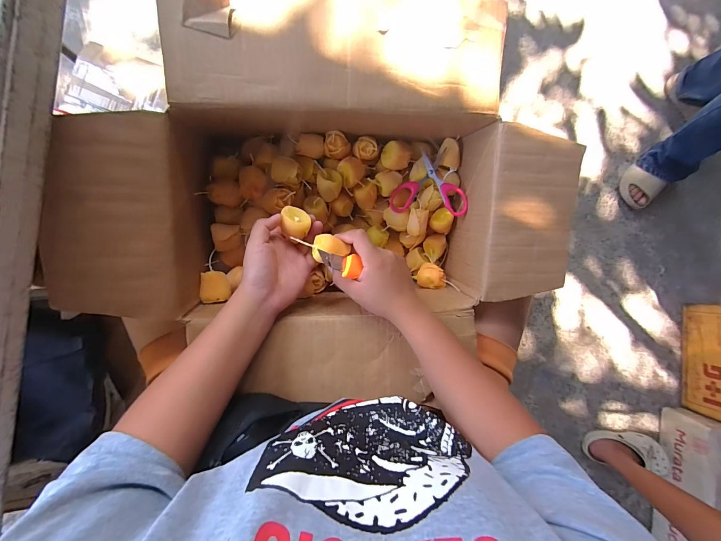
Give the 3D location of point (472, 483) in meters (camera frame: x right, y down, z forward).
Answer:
(0.085, 0.162, 0.242)

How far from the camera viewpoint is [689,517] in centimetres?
80.8

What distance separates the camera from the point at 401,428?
312mm

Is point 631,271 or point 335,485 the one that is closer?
point 335,485

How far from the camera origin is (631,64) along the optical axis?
1050 millimetres

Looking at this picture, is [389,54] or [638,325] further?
[638,325]

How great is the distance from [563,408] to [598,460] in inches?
6.68

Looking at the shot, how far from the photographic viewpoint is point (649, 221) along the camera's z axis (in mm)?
1044

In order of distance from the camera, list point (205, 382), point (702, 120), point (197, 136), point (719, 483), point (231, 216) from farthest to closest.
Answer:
point (719, 483) → point (702, 120) → point (231, 216) → point (197, 136) → point (205, 382)

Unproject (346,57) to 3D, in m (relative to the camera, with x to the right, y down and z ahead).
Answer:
(-0.014, -0.227, 0.338)

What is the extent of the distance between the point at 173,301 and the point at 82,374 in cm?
35.1

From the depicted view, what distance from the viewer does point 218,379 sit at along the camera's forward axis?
12.75 inches

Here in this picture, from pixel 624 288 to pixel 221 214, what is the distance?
1.238 metres

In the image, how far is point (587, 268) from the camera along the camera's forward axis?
103.9 cm

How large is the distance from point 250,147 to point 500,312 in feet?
1.427

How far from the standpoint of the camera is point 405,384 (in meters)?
0.415

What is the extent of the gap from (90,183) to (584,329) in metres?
1.271

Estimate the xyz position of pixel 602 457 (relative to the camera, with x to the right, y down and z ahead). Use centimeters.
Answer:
(75.5, 58.4, 99.1)

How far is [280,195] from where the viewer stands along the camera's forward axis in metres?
0.433

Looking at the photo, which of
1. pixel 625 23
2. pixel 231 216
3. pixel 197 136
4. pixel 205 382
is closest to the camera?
pixel 205 382

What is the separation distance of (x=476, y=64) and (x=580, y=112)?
36.25 inches

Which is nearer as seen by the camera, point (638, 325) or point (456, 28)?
point (456, 28)

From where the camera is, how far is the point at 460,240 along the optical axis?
19.51 inches
